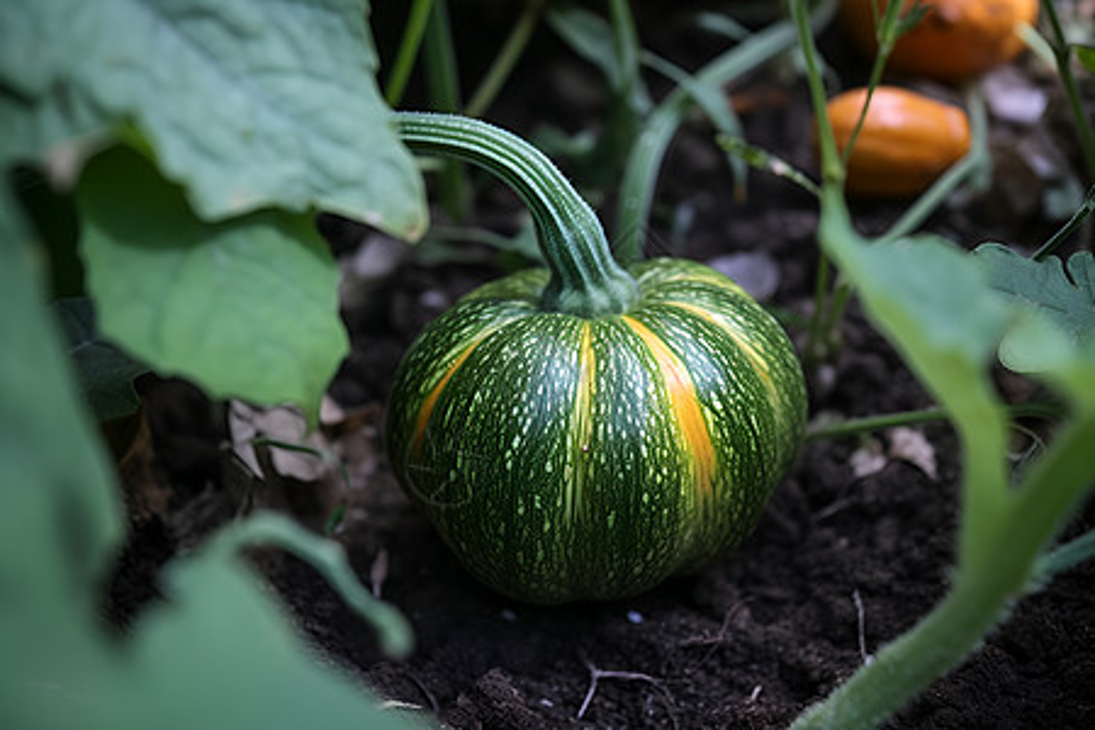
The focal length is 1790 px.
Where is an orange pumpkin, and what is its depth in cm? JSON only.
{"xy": [896, 139], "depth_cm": 81.8}
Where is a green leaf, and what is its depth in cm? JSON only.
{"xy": [210, 288], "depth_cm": 49.5}
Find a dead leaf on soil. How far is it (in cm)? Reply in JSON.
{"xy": [896, 451], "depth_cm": 72.4}
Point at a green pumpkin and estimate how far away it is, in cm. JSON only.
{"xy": [587, 402], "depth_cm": 59.9}
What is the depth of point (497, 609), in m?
0.66
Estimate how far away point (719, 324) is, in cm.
62.9
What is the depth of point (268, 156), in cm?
48.4
